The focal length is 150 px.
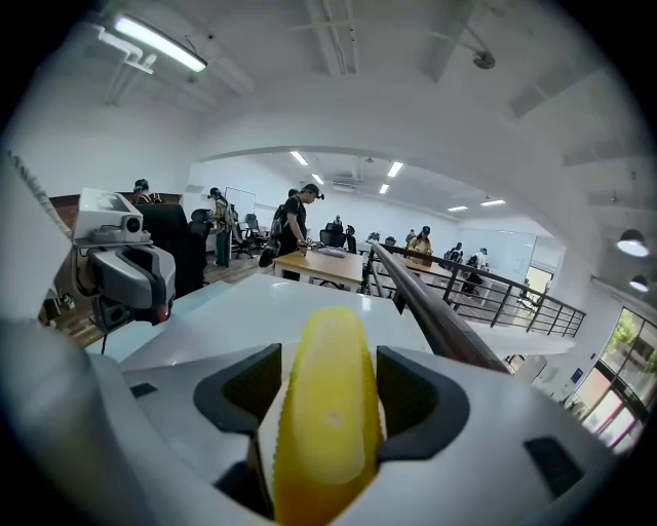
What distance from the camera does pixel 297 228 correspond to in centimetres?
172.1

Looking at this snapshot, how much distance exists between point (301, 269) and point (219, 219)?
2.46 m

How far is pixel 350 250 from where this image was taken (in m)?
2.64

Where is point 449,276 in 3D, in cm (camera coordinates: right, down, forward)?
(186.3, 13.7, 206.0)

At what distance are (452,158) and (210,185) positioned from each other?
14.171 feet

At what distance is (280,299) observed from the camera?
0.813 feet

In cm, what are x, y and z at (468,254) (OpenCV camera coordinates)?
(515.6, -51.1, 459.0)

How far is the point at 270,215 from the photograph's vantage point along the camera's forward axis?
5099mm

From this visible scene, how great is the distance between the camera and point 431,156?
1.47 m

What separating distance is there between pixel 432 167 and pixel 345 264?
5.568 feet

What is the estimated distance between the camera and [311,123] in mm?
1615

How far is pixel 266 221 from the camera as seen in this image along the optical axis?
500.8cm

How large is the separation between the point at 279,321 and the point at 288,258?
1.38 metres

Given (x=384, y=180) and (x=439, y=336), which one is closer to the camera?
(x=439, y=336)

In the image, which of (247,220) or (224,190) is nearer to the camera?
(224,190)

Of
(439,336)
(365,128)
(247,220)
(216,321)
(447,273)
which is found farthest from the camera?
(247,220)

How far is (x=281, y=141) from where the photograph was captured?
5.738 feet

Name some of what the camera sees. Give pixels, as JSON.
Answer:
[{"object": "cob", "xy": [329, 402]}]
